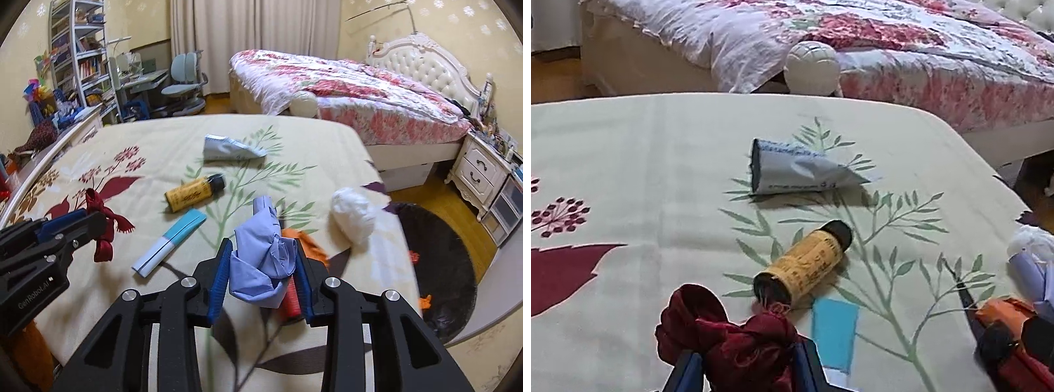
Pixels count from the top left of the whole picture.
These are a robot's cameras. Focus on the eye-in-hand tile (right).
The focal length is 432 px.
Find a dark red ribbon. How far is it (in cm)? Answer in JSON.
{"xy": [748, 365], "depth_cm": 11.1}
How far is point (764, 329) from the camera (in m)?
0.116
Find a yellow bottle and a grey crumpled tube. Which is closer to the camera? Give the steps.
Yellow bottle: pixel (804, 266), depth ≈ 21.5 cm
Grey crumpled tube: pixel (804, 168), depth ≈ 28.7 cm
Compare the depths: 21.5 < 28.7
Closer: yellow bottle
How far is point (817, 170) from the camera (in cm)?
28.9
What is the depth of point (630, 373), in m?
0.184
